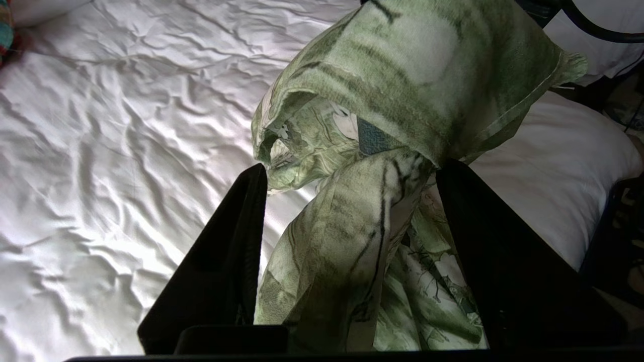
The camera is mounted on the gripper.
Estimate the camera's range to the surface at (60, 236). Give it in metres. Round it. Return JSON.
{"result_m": 0.48}
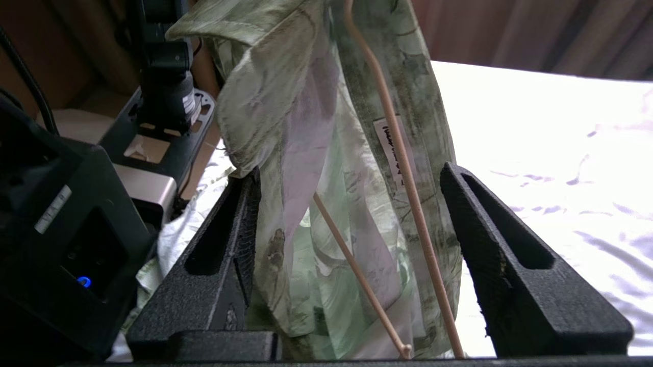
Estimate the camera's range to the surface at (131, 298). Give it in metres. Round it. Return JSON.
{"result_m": 0.46}
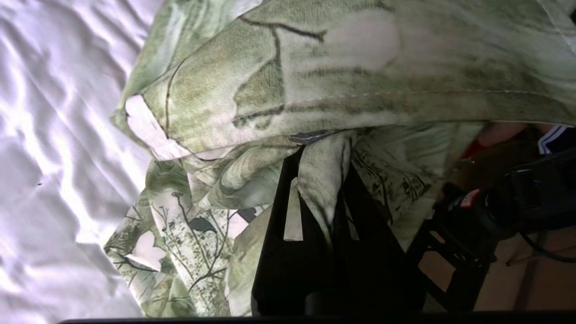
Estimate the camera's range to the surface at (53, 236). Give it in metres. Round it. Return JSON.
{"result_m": 0.28}
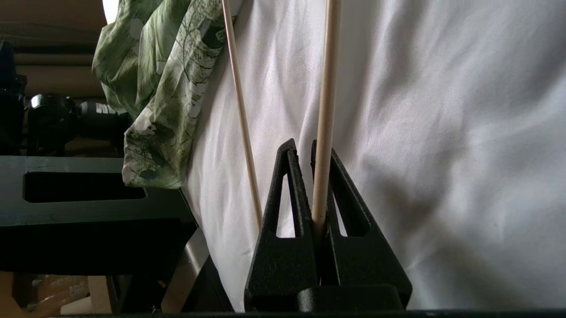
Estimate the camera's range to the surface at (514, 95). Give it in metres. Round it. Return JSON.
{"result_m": 0.08}
